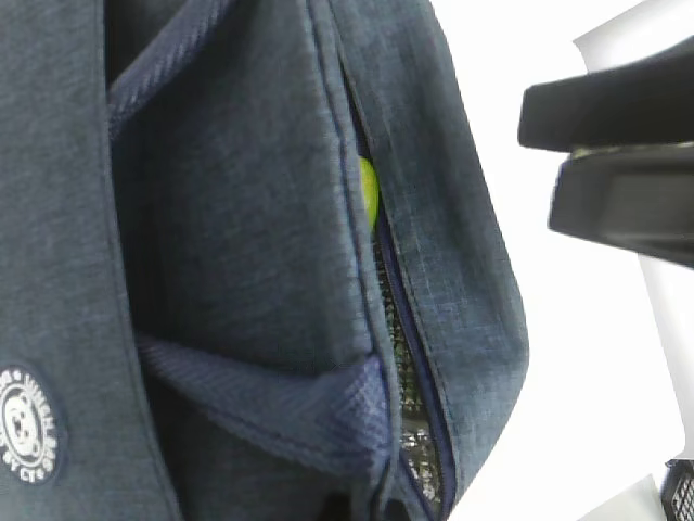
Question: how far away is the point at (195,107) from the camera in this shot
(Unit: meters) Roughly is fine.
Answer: 0.14 meters

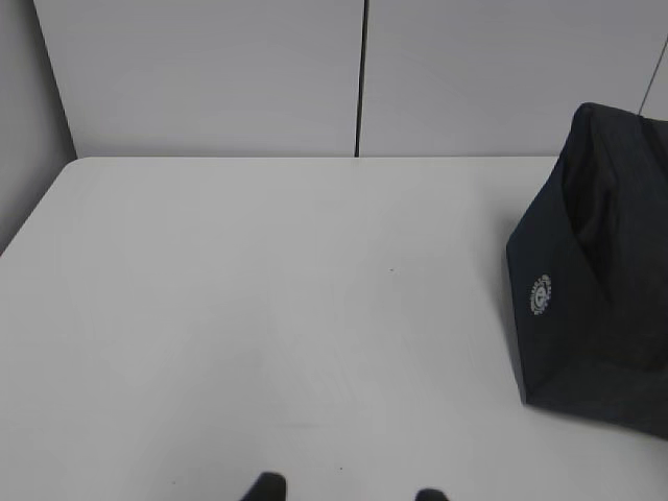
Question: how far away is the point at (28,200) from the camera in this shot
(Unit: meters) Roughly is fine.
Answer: 0.64 meters

